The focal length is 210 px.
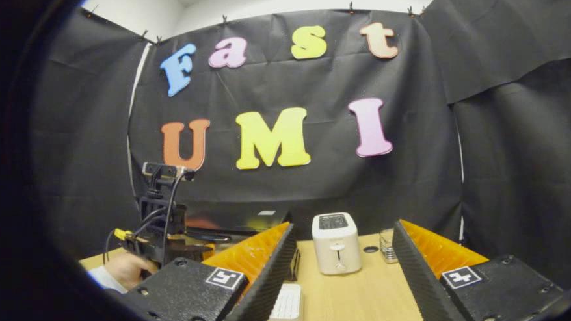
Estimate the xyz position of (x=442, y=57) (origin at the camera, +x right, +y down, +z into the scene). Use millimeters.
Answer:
(783, -608, 731)

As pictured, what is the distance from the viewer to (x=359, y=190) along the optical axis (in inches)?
35.02

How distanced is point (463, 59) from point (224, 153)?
4.109ft

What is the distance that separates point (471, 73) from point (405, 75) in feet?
1.13

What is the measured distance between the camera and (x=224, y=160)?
1.00 m

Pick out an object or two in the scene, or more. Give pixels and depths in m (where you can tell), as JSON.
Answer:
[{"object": "toaster", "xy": [336, 242], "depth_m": 0.504}, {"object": "oven", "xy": [230, 221], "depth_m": 0.601}, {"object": "glass", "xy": [387, 245]}, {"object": "white tray", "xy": [287, 304]}]

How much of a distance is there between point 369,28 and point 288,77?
58.5cm

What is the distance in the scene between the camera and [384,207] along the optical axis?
86.1cm

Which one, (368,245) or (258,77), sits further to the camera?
(258,77)

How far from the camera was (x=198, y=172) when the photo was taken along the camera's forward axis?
1.01m

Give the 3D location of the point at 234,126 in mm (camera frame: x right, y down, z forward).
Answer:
(-258, -183, 1009)

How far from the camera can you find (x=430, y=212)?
798 millimetres

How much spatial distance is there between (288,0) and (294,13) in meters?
0.26

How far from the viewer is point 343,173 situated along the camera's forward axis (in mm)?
907

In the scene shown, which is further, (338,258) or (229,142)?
(229,142)

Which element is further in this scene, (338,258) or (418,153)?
(418,153)

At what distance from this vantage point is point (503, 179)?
0.47 metres

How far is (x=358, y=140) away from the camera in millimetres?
897
